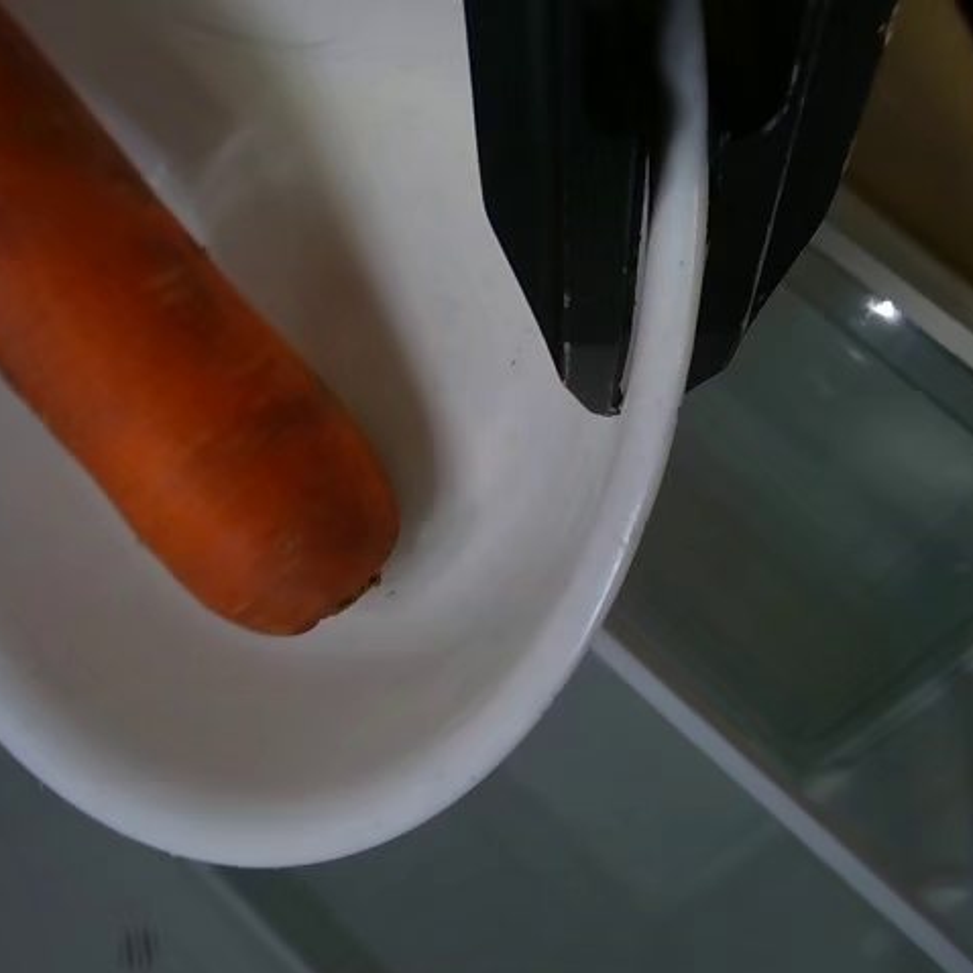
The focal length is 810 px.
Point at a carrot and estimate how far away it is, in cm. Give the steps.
Position in the image: (139, 389)
Edge pixels: (19, 395), (200, 246)
Size in pixels = √((200 - 19)² + (395 - 246)²) = 234 px
Actual size ≈ 3.8 cm
Distance from the camera = focal length × actual size / size in pixels = 810 × 3.8 / 234 = 13.2 cm
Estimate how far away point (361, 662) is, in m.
0.133
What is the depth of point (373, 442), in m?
0.145
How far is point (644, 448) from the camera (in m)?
0.074
